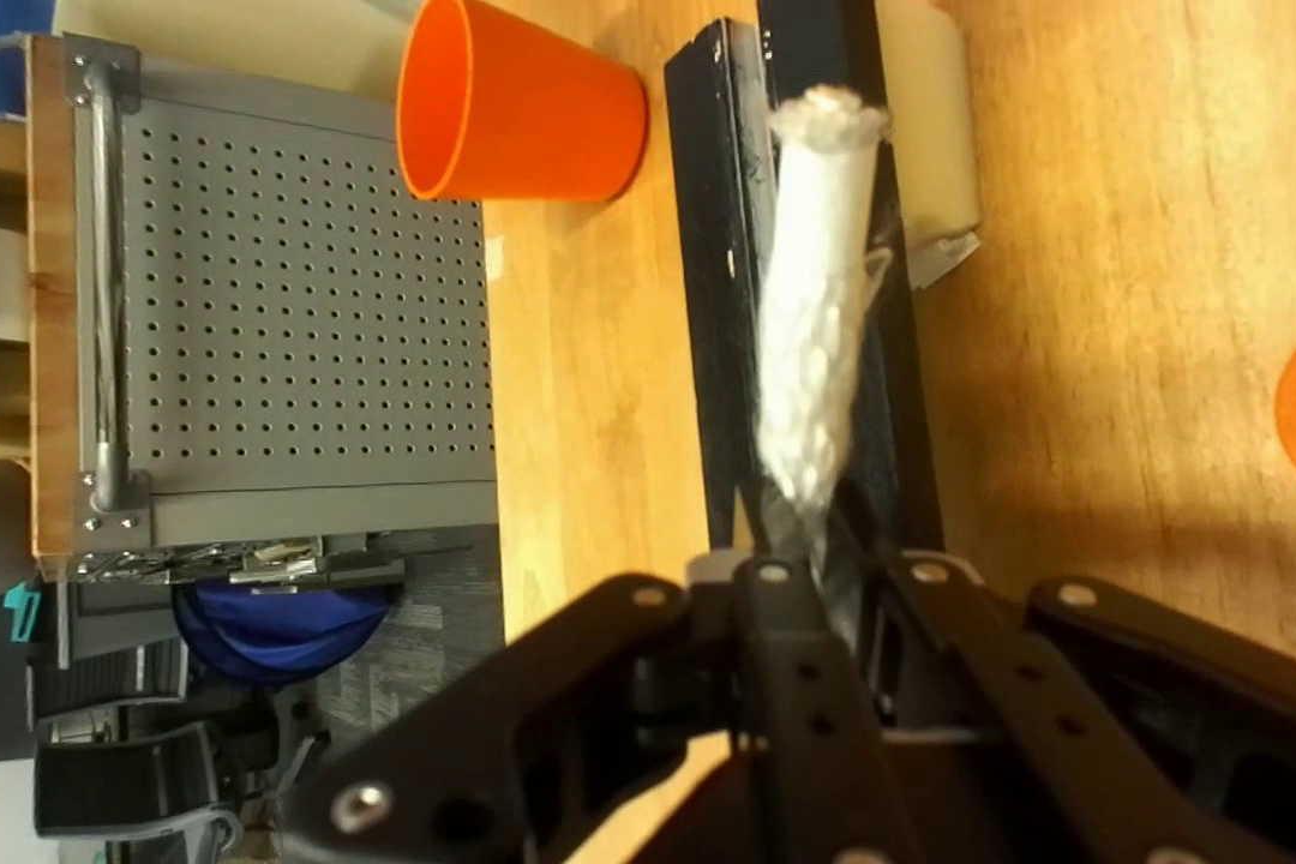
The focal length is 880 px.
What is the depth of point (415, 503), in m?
1.01
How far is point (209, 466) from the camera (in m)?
0.89
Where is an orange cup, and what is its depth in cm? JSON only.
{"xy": [523, 115], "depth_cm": 32.4}
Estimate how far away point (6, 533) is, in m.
0.95
